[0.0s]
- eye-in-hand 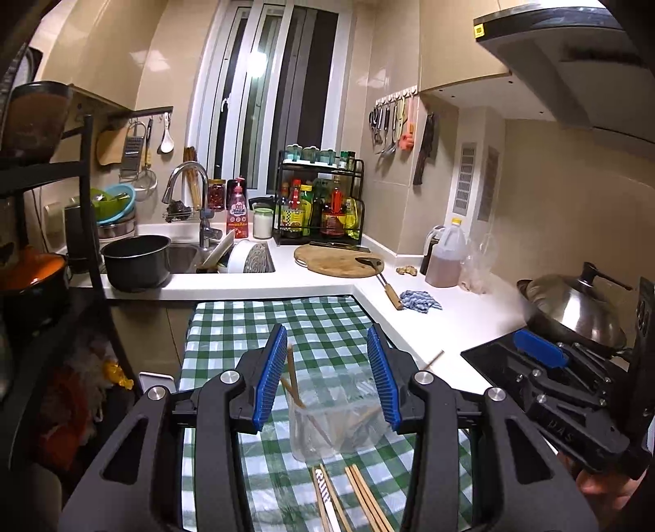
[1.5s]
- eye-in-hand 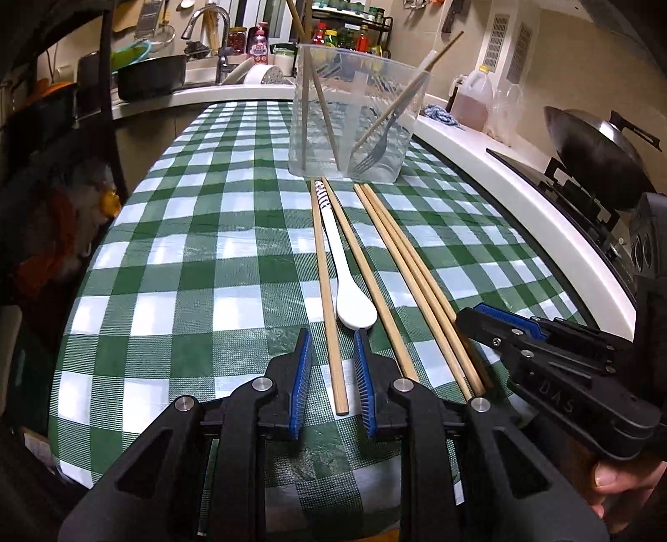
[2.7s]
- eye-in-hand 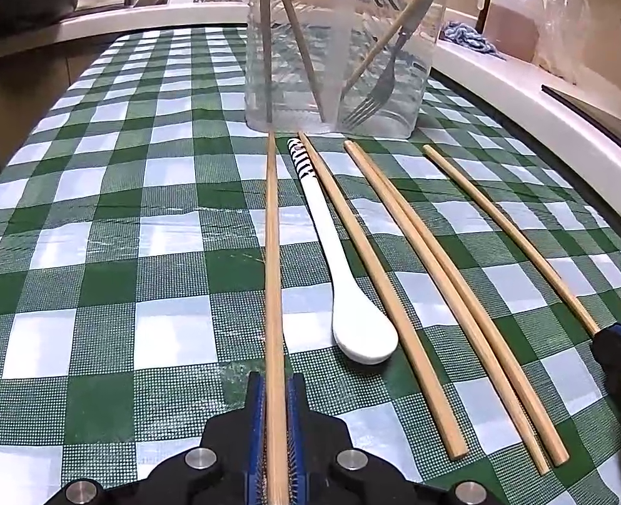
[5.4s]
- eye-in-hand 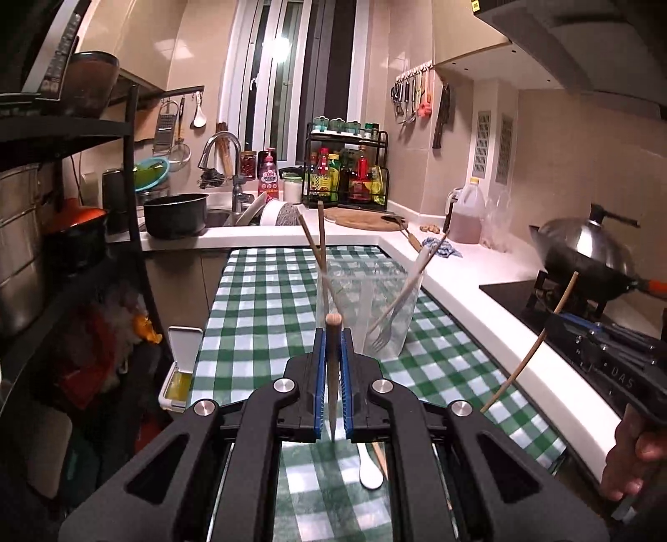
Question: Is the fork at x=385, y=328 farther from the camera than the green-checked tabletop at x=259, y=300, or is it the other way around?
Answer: The green-checked tabletop

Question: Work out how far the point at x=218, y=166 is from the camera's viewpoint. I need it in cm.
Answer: 118.9 cm

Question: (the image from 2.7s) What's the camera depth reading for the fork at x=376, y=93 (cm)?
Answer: 27.9 cm

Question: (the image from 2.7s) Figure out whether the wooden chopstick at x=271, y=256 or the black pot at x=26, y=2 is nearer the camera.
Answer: The wooden chopstick

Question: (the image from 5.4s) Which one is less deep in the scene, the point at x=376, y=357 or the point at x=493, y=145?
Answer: The point at x=376, y=357

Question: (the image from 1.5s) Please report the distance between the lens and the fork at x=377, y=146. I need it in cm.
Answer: 27.3 cm

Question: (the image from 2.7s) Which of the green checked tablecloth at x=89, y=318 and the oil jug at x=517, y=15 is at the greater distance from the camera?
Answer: The oil jug

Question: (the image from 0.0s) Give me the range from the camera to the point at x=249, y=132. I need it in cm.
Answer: 110.9 cm

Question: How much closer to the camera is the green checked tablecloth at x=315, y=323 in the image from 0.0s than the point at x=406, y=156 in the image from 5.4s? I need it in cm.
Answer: 38.0 cm

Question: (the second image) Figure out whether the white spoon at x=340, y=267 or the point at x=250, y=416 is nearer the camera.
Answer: The point at x=250, y=416

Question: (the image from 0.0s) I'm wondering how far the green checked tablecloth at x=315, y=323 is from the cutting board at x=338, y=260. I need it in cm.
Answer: 33.6 cm

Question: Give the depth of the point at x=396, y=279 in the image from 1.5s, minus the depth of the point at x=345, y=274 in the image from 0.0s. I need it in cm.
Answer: -64.0 cm

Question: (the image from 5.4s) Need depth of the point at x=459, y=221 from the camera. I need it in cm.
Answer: 84.6 cm

